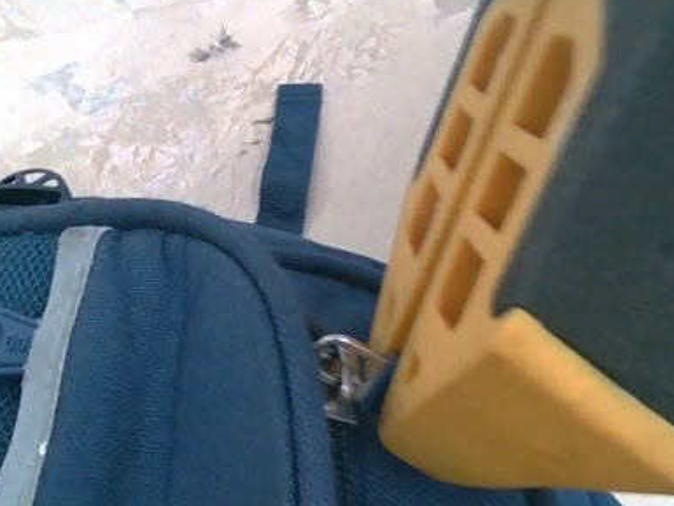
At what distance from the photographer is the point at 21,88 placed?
39.0cm

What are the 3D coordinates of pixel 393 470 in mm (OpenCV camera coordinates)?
(9, 33, 104)

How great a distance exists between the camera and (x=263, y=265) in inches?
4.39

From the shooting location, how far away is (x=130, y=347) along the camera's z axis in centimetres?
11.8

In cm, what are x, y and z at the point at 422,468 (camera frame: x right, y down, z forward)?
(1.2, 3.0, 9.5)

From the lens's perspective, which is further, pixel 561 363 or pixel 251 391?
pixel 251 391

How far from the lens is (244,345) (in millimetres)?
105

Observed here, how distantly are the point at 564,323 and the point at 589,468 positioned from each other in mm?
22

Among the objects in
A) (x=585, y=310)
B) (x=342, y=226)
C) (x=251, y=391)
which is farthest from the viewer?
(x=342, y=226)

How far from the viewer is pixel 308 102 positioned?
1.192 feet

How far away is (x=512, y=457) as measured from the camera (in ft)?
0.268

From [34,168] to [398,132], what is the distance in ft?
0.598

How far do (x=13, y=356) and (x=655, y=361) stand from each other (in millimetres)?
103

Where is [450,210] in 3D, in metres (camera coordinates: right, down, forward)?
(0.015, -0.005, 0.094)

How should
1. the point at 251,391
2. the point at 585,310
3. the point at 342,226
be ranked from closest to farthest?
the point at 585,310 → the point at 251,391 → the point at 342,226

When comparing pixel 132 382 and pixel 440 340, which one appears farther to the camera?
pixel 132 382

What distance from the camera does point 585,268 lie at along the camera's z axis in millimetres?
63

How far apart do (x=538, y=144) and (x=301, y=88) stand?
31.3 cm

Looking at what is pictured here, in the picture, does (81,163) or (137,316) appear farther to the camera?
(81,163)

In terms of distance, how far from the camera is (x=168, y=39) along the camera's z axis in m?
0.412

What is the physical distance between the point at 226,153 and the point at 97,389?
0.245m

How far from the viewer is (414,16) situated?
41.3cm
